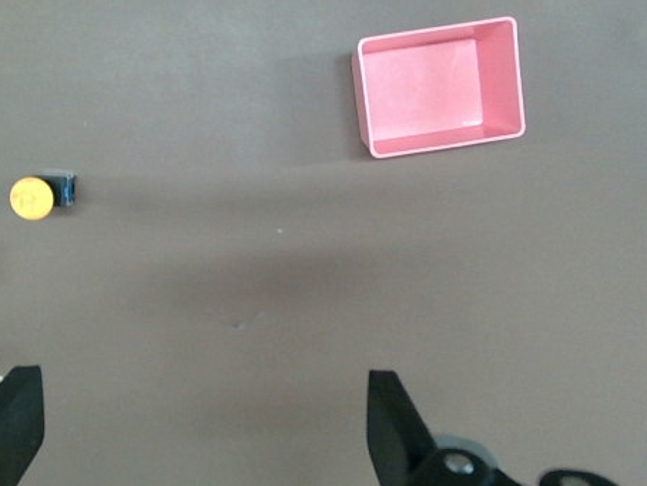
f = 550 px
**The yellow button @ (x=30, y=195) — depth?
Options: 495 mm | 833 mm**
495 mm

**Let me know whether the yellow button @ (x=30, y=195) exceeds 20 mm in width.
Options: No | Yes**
Yes

